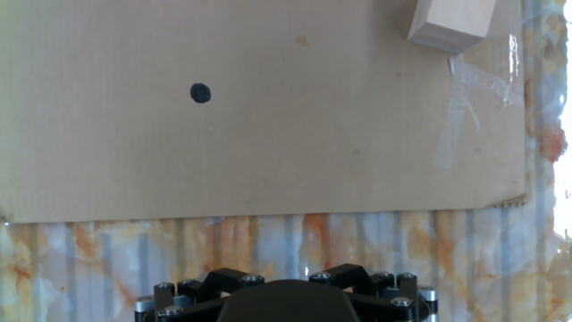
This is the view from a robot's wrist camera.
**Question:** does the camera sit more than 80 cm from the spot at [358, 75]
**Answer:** no

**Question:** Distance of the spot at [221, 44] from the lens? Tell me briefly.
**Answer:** 44 cm from the camera.

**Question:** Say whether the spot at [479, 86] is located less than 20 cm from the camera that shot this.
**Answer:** no

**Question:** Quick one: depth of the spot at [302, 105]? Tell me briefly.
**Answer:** Roughly 44 cm.

